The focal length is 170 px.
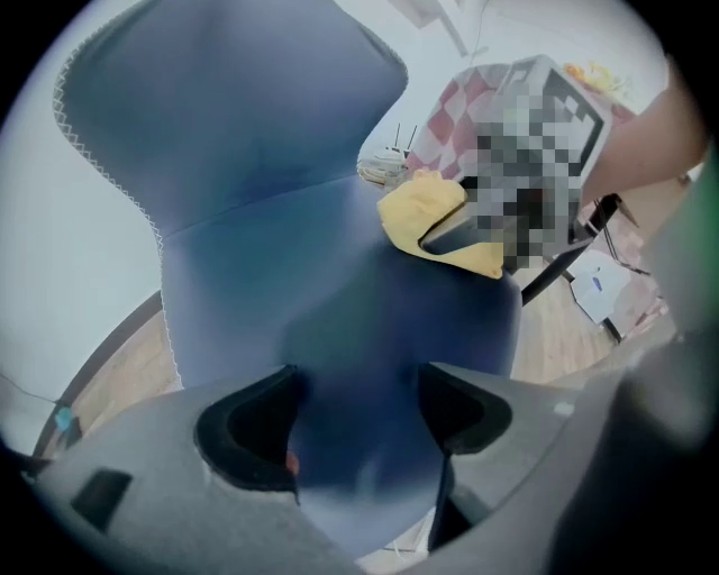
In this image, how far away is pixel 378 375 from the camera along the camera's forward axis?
11.0 cm

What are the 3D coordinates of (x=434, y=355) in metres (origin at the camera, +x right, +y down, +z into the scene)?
(0.059, 0.057, 0.124)

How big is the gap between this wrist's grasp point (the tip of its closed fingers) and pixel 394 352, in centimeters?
2.2

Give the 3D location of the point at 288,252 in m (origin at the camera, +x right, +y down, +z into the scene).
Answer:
(-0.075, -0.034, 0.166)

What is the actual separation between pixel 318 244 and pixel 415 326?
129 millimetres

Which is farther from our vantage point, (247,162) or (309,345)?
(247,162)

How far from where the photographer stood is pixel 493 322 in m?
0.152

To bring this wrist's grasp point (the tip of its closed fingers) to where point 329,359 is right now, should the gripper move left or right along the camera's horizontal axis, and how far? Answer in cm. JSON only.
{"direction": "left", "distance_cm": 3.0}

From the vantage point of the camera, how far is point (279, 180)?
224 millimetres

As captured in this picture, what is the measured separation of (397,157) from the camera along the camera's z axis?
32.03 inches

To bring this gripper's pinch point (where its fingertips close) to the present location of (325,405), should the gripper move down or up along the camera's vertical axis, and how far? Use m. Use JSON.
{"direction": "down", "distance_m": 0.024}

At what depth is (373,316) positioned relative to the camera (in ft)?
0.454

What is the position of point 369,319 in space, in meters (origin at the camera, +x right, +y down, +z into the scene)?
(0.007, 0.028, 0.136)

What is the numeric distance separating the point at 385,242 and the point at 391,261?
3.3cm

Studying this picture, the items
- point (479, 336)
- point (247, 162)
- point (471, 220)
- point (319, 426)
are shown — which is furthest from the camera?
point (247, 162)

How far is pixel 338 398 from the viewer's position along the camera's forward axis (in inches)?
3.85

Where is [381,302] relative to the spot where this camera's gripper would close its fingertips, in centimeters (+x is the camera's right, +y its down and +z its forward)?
(1.0, -3.8, 3.7)

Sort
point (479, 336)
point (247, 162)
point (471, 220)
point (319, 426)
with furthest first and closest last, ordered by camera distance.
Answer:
point (247, 162) > point (479, 336) > point (471, 220) > point (319, 426)

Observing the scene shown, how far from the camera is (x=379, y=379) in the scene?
0.109 meters

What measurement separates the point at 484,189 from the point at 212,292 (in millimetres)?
251

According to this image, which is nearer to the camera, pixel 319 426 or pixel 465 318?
pixel 319 426

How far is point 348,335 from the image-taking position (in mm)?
125

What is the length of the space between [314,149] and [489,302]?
1.099 ft

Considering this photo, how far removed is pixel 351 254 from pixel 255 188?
0.183 meters

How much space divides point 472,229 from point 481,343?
10.4 centimetres

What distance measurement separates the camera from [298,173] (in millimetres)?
239

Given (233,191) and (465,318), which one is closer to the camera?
(465,318)
